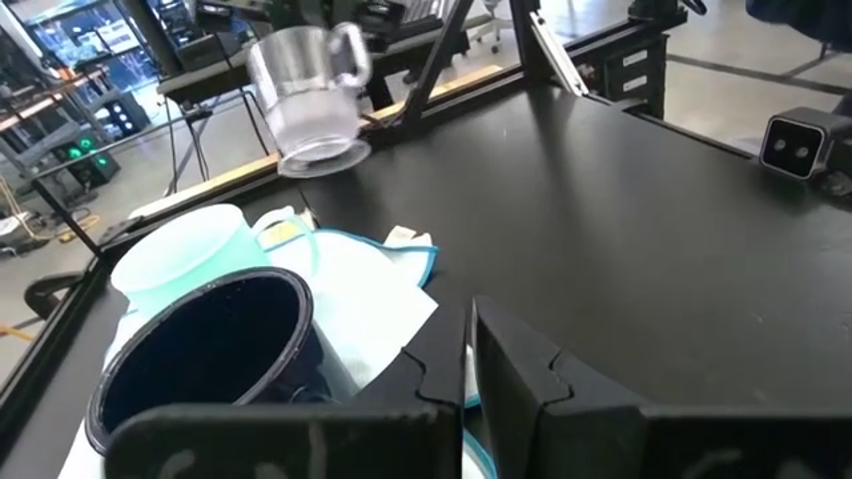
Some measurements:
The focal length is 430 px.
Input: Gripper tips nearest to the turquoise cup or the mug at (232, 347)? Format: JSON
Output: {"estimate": "mug"}
